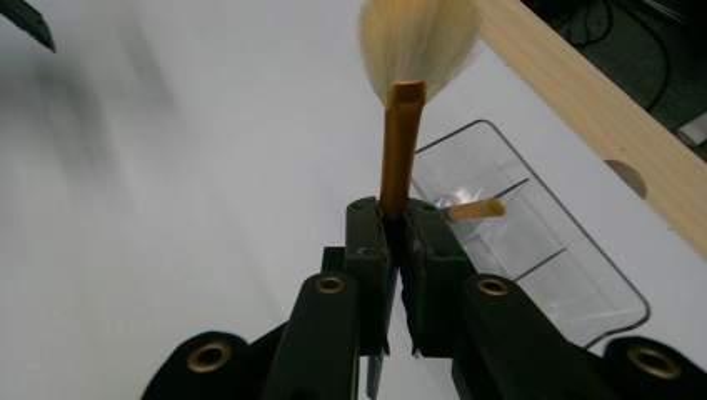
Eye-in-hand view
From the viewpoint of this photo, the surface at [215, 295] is 27.1 cm away.
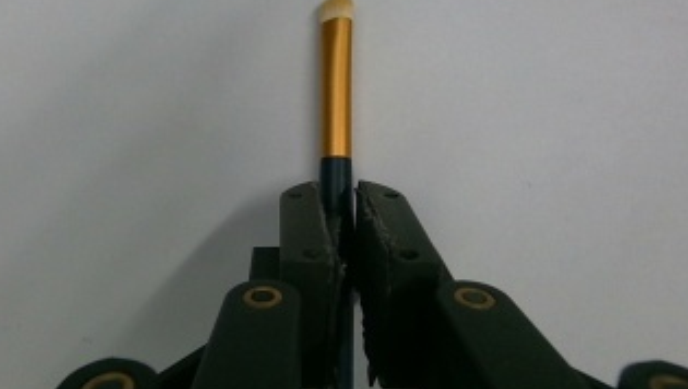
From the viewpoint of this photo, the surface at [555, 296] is 11.6 cm away.
